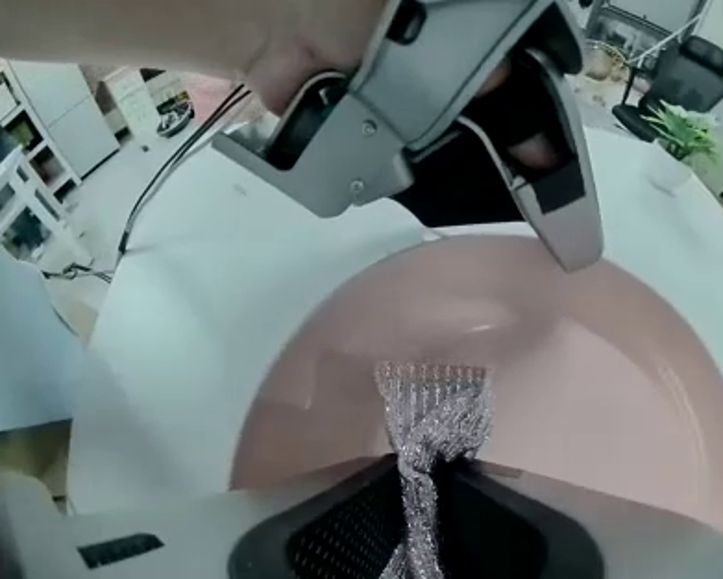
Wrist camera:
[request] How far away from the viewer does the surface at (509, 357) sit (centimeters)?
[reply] 13.1 cm
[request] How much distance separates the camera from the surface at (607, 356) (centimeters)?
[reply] 11.8 cm
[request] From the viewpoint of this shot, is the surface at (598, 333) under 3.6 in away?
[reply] no
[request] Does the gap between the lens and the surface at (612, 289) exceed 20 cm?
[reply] no
